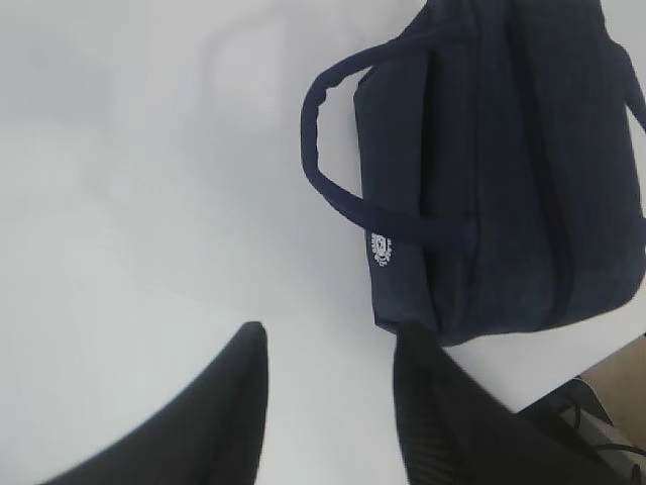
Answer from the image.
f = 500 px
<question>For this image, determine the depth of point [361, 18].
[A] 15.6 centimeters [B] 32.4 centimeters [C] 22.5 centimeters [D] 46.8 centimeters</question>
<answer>[D] 46.8 centimeters</answer>
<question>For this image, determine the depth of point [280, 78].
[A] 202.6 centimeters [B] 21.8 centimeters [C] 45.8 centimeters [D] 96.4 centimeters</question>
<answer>[C] 45.8 centimeters</answer>
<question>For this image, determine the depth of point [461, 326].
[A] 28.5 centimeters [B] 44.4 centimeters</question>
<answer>[A] 28.5 centimeters</answer>
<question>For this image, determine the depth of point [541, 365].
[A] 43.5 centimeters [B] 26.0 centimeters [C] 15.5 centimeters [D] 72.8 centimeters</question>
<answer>[A] 43.5 centimeters</answer>
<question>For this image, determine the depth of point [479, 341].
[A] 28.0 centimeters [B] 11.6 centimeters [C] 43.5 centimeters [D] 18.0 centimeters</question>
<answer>[C] 43.5 centimeters</answer>
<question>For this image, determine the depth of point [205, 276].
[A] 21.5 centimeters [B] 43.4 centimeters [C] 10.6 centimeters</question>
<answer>[B] 43.4 centimeters</answer>
